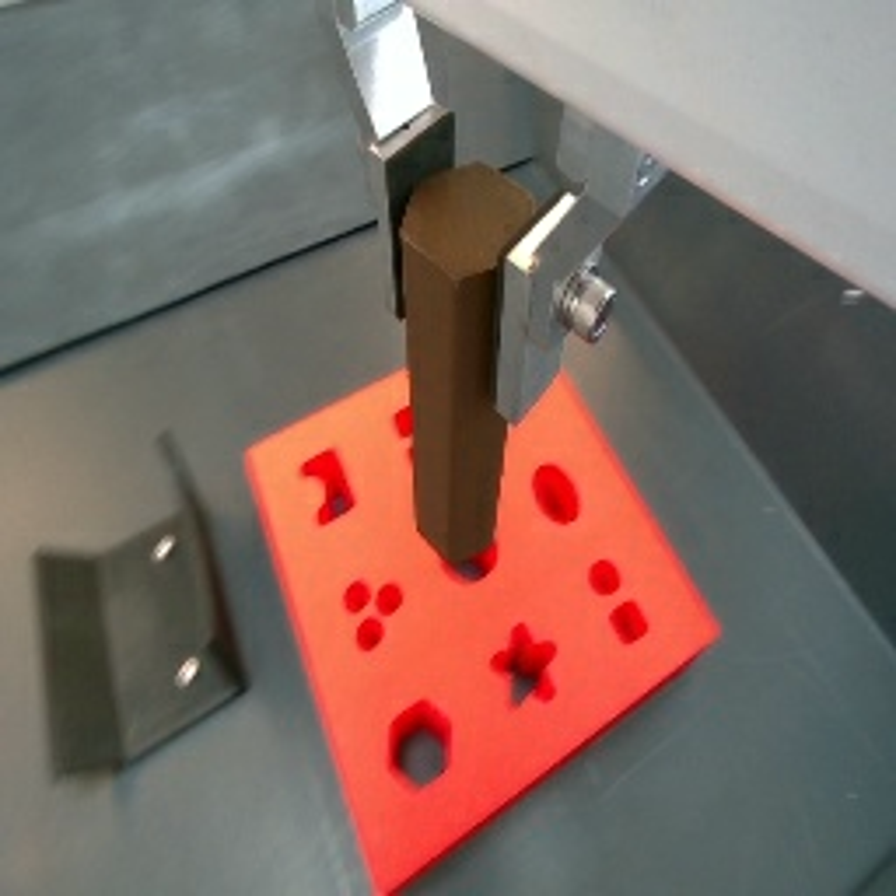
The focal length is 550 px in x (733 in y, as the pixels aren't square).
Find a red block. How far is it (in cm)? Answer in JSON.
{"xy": [442, 694], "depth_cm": 31.4}
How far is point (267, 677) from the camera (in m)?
0.36
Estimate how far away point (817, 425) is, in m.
0.39
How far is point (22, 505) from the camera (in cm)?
41.5
